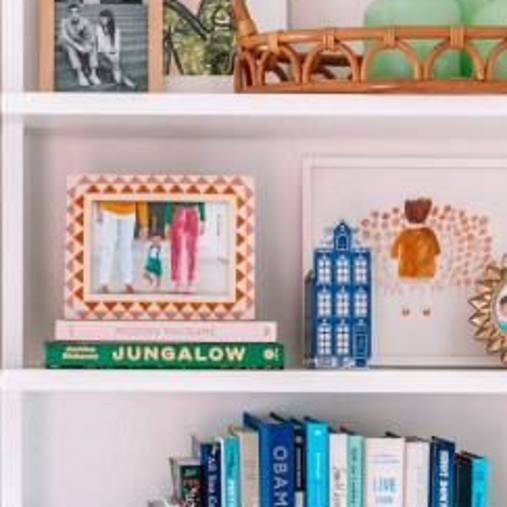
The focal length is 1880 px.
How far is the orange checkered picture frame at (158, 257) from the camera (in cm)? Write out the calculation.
Edges: (64, 247), (255, 247)
Real size ≈ 24.9 cm
Size in the image = 255 − 64 = 191 px
Distance = focal length × real size ÷ size in the image = 1880 × 24.9 ÷ 191 = 245.1 cm
